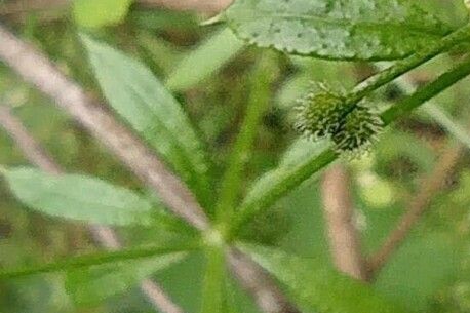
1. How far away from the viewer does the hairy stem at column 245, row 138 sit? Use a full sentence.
Seen from the camera, the hairy stem at column 245, row 138 lies at a depth of 144 mm.
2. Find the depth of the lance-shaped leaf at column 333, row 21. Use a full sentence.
Relative to the camera, the lance-shaped leaf at column 333, row 21 sits at a depth of 115 mm.
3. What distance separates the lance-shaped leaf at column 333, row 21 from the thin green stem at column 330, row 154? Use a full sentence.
As the crow flies, the lance-shaped leaf at column 333, row 21 to the thin green stem at column 330, row 154 is 13 mm.
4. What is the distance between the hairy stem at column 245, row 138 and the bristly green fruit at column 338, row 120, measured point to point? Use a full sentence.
The bristly green fruit at column 338, row 120 lies at a distance from the hairy stem at column 245, row 138 of about 29 mm.
